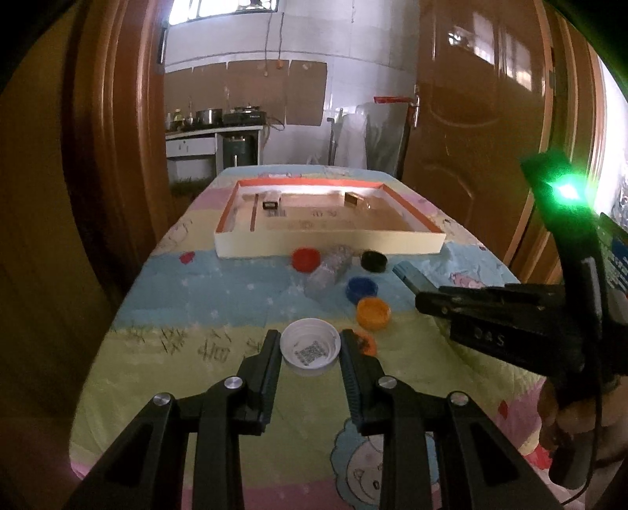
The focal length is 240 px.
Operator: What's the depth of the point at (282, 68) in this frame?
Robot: 156.0 centimetres.
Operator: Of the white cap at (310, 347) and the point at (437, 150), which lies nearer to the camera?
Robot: The white cap at (310, 347).
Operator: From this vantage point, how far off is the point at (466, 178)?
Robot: 68.9 centimetres.
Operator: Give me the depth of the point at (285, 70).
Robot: 157.3 centimetres.
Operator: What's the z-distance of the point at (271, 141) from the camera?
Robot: 192.4 centimetres.
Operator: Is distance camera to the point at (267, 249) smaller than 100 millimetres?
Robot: No.
